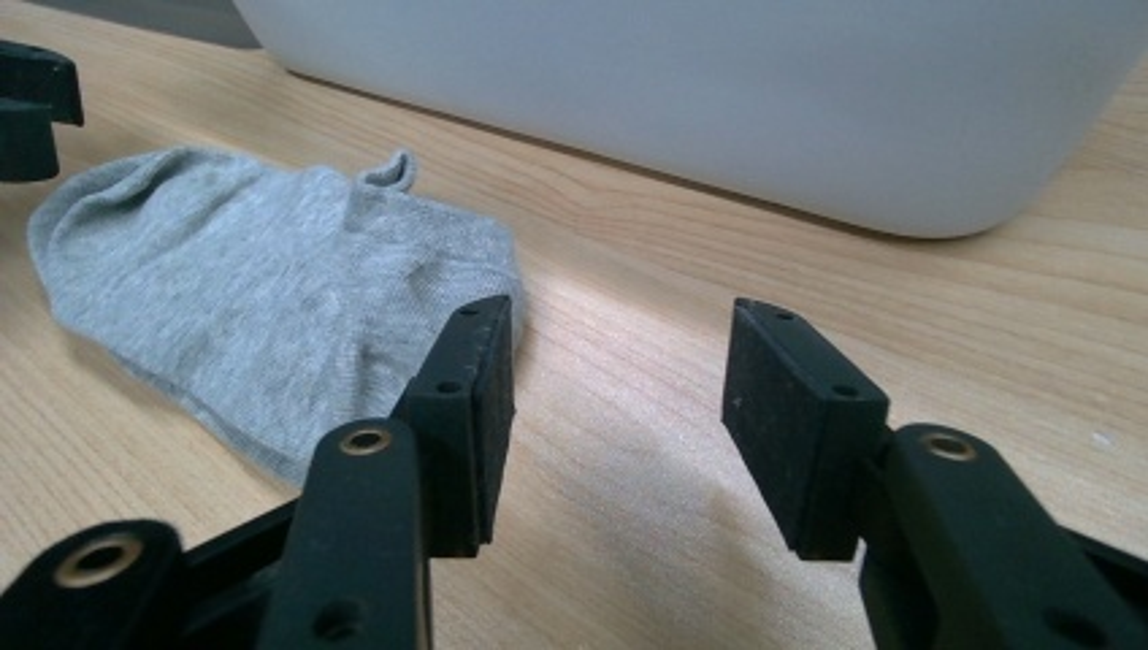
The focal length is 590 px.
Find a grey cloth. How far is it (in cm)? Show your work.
Location: (269, 283)
Opposite edges: (184, 404), (345, 180)
Span in pixels = √((345 - 184)² + (404 - 180)²) = 276 px
Actual span ≈ 7.8 cm
Depth = focal length × actual span / span in pixels = 590 × 7.8 / 276 = 16.7 cm
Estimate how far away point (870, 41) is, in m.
0.116
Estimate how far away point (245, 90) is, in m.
0.253
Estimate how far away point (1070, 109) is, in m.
0.113
